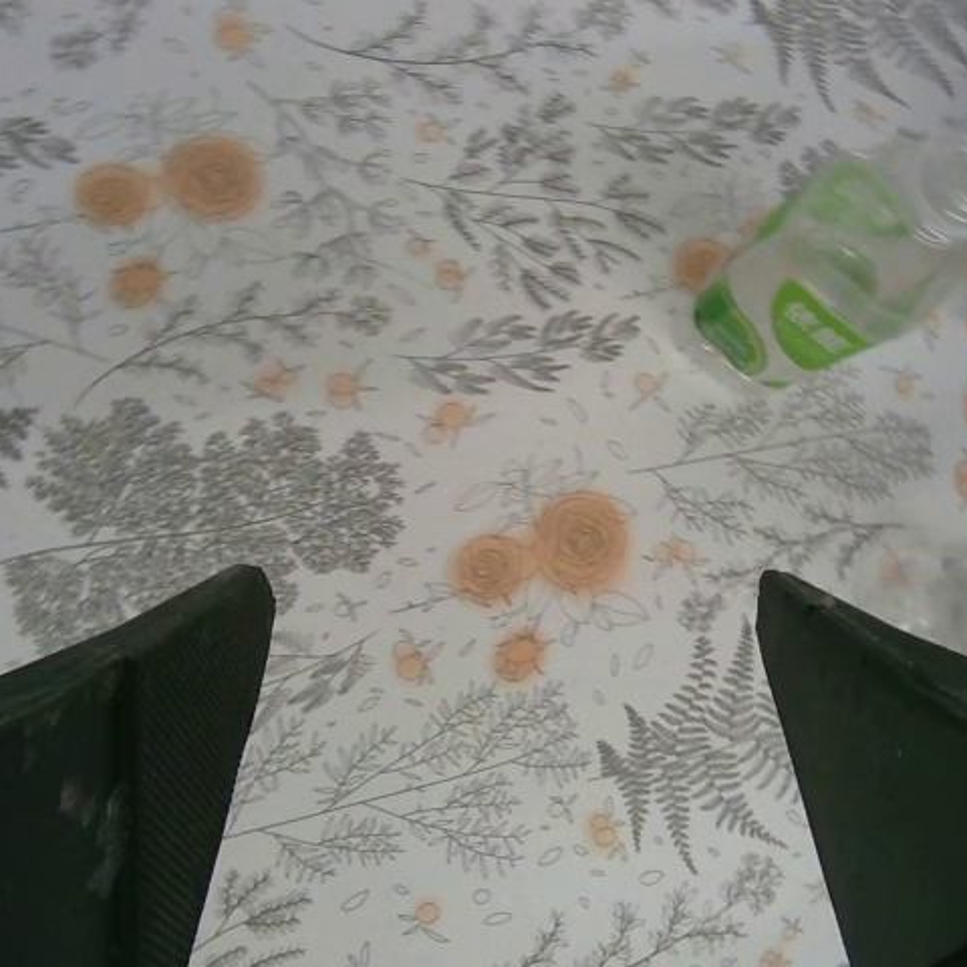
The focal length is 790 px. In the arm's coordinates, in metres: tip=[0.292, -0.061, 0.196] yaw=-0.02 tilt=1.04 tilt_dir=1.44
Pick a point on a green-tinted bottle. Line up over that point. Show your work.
Green-tinted bottle: pixel (814, 283)
Going straight down, the gripper lands at: (434, 601)
Gap right in the picture ≈ 0.119 m
Gap up in the picture ≈ 0.104 m
Picture right, in the arm's axes = (cos(yaw), sin(yaw)) = (cos(-0.02), sin(-0.02)) = (1.000, -0.020)
Picture up, in the arm's axes = (-sin(yaw), cos(yaw)) = (0.020, 1.000)
Move = gap right · picture right + gap up · picture up = 0.119 · (1.000, -0.020) + 0.104 · (0.020, 1.000) = (0.121, 0.102) m
Target = tip + move = (0.292, -0.061) + (0.121, 0.102) = (0.413, 0.041) m
Length of the move = √(0.121² + 0.102²) = 0.158 m
Already lined up (within 0.02 m)? 0.158 ≥ 0.02, so no
